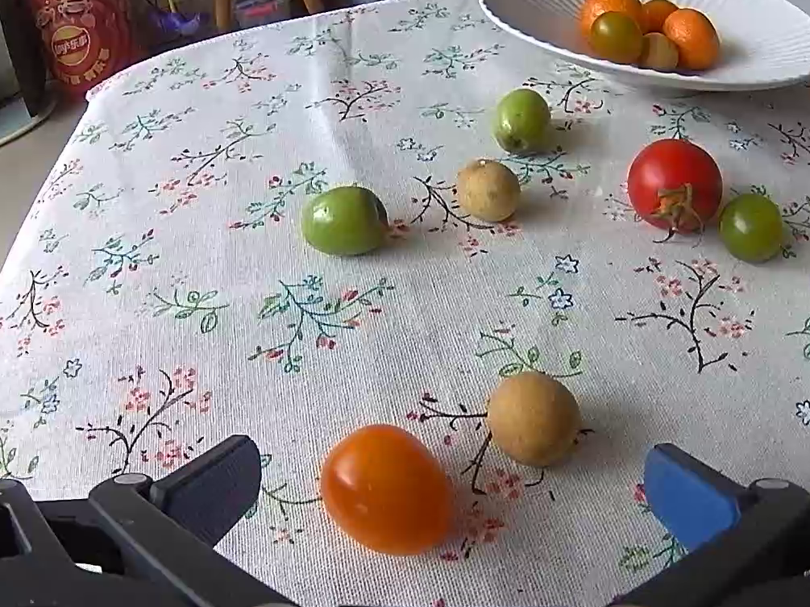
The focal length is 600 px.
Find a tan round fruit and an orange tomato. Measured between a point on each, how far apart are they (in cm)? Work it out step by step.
Tan round fruit: pixel (533, 418), depth: about 15.8 cm
Orange tomato: pixel (387, 489), depth: about 14.3 cm
Gap across the image: about 4.1 cm
Depth gap = 15.8 - 14.3 = 1.5 cm
Distance = sqrt(gap across the image^2 + depth gap^2) = sqrt(4.1^2 + 1.5^2) = 4.4 cm
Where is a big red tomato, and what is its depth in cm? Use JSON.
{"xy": [675, 185], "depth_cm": 21.2}
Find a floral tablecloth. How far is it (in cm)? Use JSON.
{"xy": [230, 320], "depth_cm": 21.4}
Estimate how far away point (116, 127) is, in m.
0.333
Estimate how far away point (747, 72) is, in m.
0.286
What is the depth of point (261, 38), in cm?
39.7
